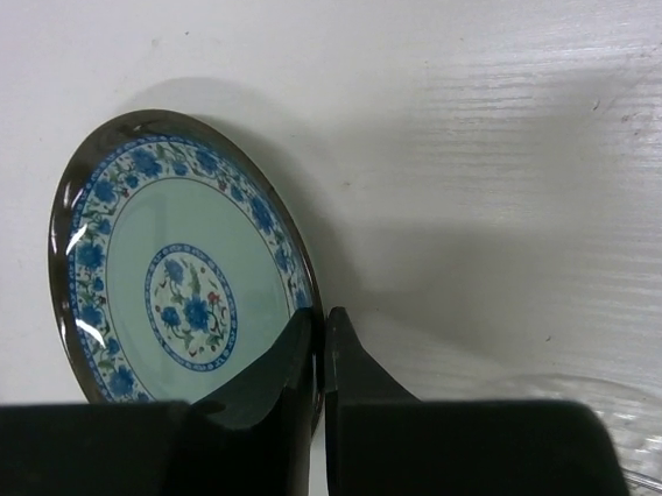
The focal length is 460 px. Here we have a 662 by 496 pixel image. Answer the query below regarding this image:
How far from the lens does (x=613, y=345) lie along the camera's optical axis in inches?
5.04

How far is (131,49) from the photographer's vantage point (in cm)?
18.2

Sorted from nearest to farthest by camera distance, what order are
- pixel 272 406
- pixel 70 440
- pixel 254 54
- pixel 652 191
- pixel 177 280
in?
1. pixel 70 440
2. pixel 272 406
3. pixel 652 191
4. pixel 254 54
5. pixel 177 280

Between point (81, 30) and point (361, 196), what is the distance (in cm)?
13.9

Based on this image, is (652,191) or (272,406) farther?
(652,191)

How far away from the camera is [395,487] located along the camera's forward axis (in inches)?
1.16

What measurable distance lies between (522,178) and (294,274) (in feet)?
0.259

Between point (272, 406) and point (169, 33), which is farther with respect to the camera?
point (169, 33)

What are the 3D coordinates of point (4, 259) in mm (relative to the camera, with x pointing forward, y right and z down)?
(252, -179, 6)

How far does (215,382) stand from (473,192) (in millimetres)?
129

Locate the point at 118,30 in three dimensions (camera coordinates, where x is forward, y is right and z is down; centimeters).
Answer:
(18.2, -8.3, -8.5)

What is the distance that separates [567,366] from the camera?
5.31 inches

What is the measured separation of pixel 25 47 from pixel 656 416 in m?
0.279

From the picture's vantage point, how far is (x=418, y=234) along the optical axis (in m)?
0.147

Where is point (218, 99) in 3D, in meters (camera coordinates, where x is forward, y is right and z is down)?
(0.169, -0.041, -0.054)

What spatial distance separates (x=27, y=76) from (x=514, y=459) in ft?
0.828

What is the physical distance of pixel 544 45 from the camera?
121mm

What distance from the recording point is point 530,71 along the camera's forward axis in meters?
0.123

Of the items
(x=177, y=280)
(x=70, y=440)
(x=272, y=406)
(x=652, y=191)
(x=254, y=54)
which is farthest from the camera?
(x=177, y=280)

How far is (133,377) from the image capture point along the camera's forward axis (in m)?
0.212

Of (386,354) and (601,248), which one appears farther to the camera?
(386,354)

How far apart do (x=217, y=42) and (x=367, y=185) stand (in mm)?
75

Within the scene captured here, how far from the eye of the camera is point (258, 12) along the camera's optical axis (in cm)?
15.5
